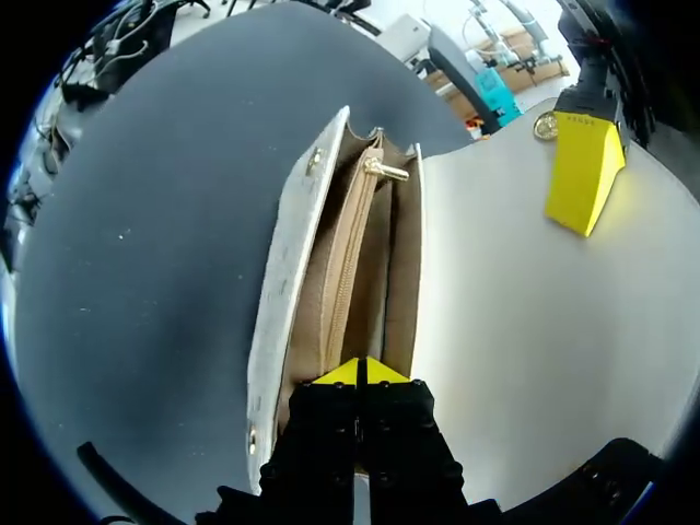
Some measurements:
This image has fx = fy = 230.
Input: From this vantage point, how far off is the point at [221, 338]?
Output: around 0.160 meters
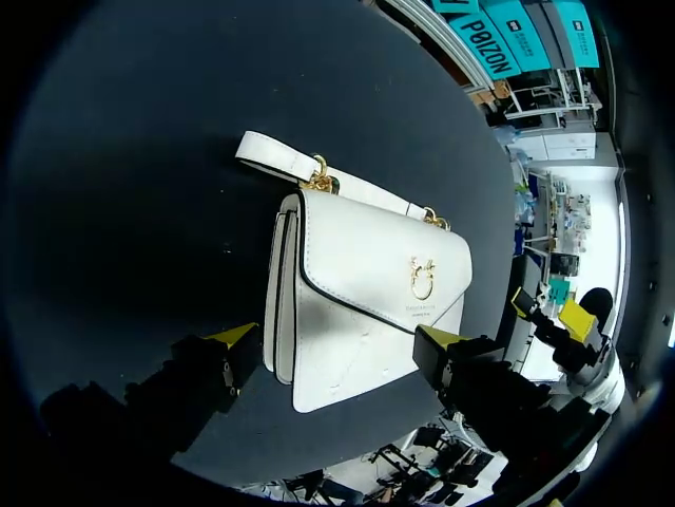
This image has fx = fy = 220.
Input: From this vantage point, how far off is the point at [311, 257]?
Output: around 0.119 meters
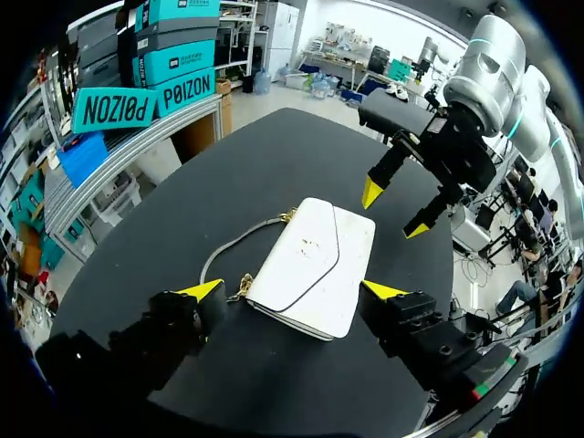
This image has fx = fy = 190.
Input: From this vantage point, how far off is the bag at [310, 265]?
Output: around 0.256 meters
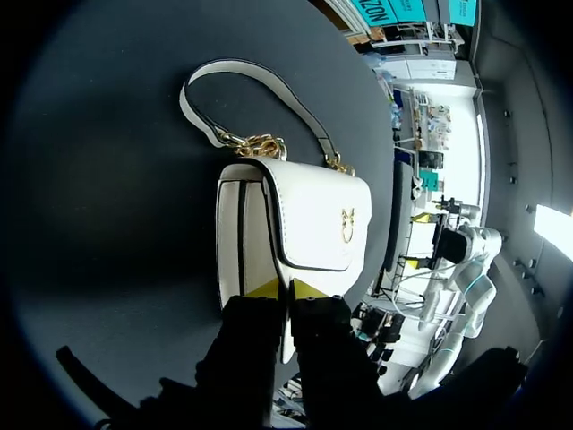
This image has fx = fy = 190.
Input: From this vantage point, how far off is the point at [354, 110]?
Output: around 0.313 meters
